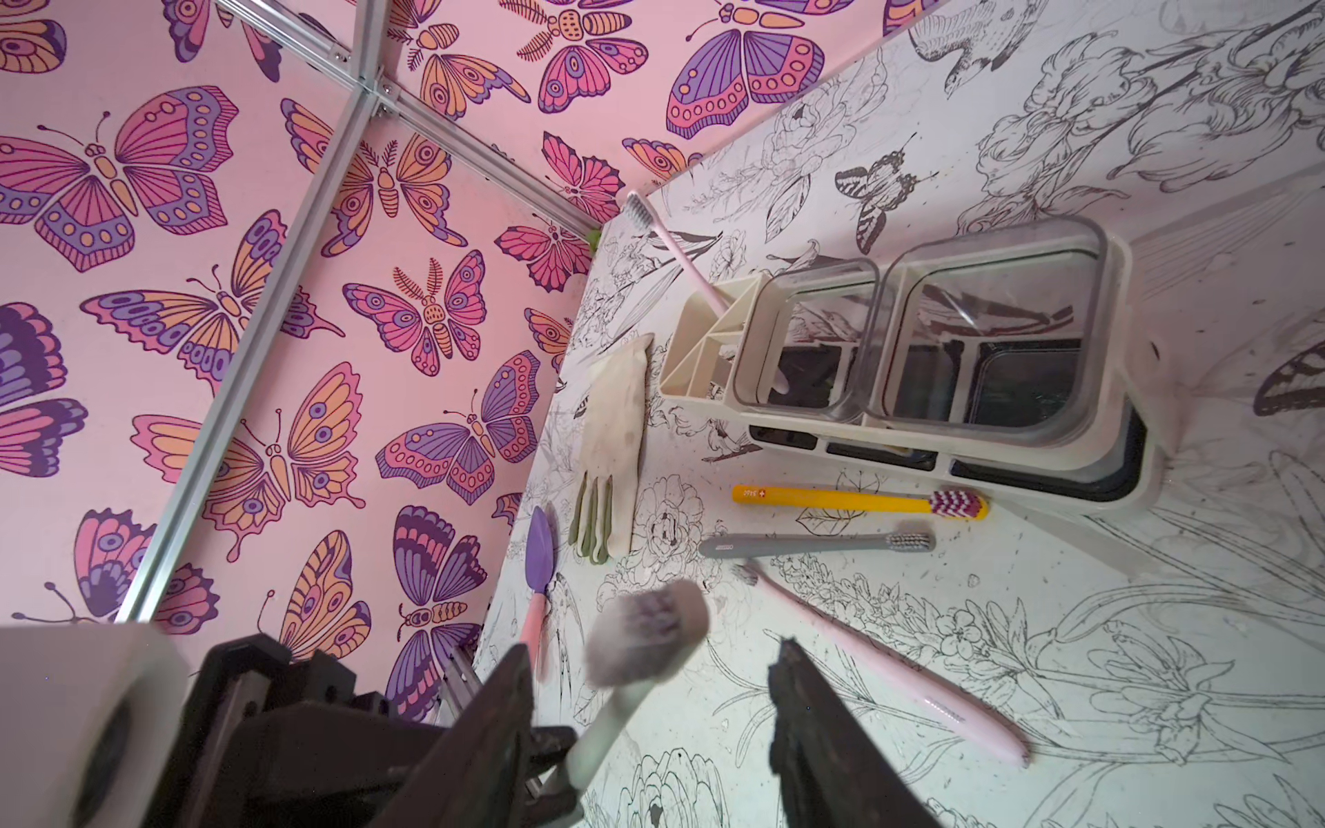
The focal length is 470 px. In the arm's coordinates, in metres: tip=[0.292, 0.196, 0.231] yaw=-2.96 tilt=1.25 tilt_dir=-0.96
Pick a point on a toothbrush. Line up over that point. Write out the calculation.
Toothbrush: pixel (963, 714)
Spot straight below the gripper: (1034, 710)
Error right in the picture ≈ -0.029 m
Error up in the picture ≈ -0.001 m
Picture right, in the arm's axes = (cos(yaw), sin(yaw)) = (cos(-2.96), sin(-2.96)) = (-0.984, -0.181)
Picture up, in the arm's axes = (-sin(yaw), cos(yaw)) = (0.181, -0.984)
Move = error right × picture right + error up × picture up = -0.029 × (-0.984, -0.181) + (-0.001) × (0.181, -0.984) = (0.028, 0.006) m
Target = tip + move = (0.292, 0.196) + (0.028, 0.006) = (0.320, 0.202) m
Length of the move = √(0.028² + 0.006²) = 0.029 m
Already lined up (within 0.02 m)? 0.029 ≥ 0.02, so no
